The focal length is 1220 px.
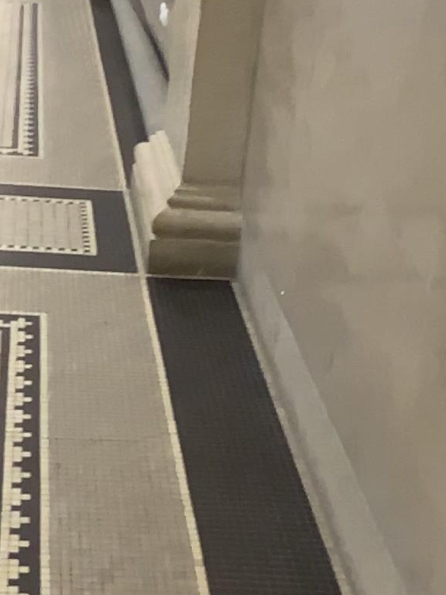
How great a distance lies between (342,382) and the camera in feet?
8.44

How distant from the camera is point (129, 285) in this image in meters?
3.62

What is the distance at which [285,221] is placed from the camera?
3.13m

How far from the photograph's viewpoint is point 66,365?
313cm

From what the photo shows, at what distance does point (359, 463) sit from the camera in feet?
7.99

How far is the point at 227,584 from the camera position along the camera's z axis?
2.41 metres

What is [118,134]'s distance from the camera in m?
4.76

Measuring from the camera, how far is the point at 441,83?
6.69 ft

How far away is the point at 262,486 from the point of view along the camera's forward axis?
8.96ft
